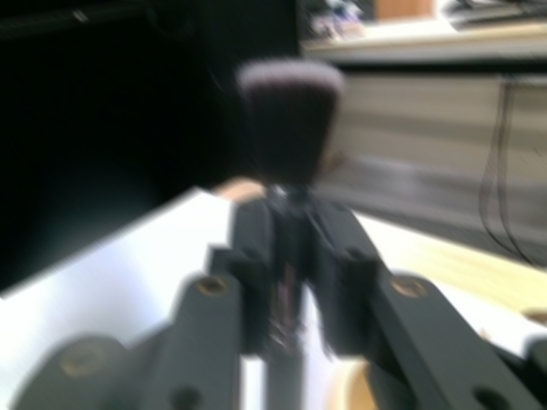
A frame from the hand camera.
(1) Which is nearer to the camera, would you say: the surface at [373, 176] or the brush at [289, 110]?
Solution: The brush at [289, 110].
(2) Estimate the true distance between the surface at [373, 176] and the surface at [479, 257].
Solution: 1599 mm.
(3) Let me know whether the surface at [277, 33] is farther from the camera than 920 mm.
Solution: Yes.
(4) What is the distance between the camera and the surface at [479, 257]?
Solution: 457 mm.
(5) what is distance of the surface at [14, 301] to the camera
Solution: 483 mm.
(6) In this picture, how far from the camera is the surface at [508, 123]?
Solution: 1280 mm.
